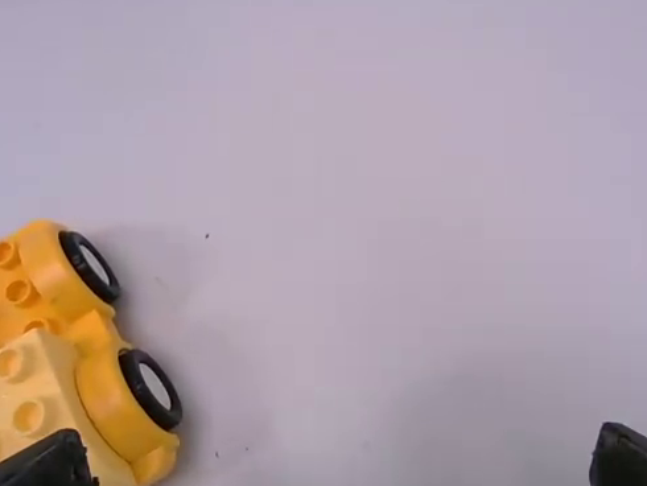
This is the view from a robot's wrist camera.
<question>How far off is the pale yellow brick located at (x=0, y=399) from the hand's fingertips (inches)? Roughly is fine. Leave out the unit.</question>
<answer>4</answer>
